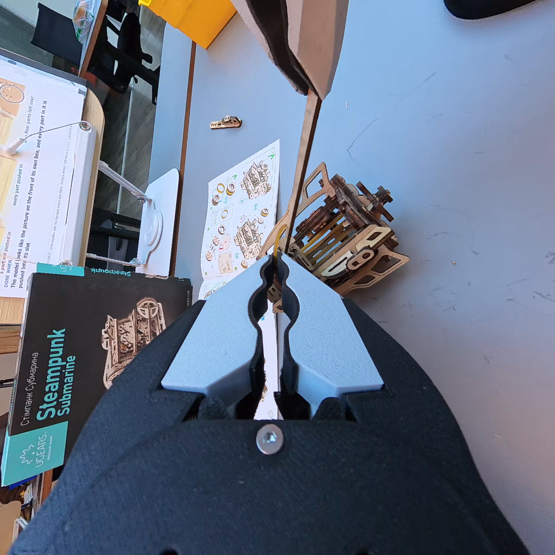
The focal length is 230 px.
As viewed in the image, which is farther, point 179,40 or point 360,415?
point 179,40

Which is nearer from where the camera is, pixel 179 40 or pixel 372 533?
pixel 372 533

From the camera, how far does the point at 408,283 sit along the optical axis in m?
0.164

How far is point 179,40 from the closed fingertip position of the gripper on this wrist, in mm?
640

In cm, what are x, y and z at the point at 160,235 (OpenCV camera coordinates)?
(-22.3, -8.0, 44.5)

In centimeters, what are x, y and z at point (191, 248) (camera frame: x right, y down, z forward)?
(-13.8, -4.7, 37.4)

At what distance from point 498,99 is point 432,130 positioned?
34 millimetres

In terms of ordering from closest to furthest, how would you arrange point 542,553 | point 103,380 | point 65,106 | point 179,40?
1. point 542,553
2. point 103,380
3. point 65,106
4. point 179,40

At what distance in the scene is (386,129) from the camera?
185mm

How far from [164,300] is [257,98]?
0.960 ft

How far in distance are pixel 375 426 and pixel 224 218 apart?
0.978ft

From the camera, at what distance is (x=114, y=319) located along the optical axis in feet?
0.899

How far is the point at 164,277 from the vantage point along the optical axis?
327 millimetres

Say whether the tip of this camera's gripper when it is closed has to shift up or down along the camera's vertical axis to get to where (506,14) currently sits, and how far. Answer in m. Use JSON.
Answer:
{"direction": "up", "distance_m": 0.147}

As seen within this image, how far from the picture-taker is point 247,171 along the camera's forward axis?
0.297 metres

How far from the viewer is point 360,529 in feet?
0.128

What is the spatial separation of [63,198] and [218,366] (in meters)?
0.381

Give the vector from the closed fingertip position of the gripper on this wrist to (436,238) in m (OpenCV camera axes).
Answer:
(0.107, -0.012, 0.003)

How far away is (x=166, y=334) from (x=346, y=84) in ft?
0.848

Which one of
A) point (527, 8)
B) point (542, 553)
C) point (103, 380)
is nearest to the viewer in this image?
point (542, 553)

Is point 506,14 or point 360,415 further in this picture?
point 506,14

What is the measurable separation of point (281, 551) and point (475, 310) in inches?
6.18

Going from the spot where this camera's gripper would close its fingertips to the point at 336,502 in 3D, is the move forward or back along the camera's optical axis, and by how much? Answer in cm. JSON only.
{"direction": "back", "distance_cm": 11.1}

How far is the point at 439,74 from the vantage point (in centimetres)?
16.4

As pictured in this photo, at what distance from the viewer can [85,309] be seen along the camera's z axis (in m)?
0.255

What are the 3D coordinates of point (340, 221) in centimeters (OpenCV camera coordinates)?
(4.0, -3.5, 14.7)

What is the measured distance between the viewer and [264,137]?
282mm
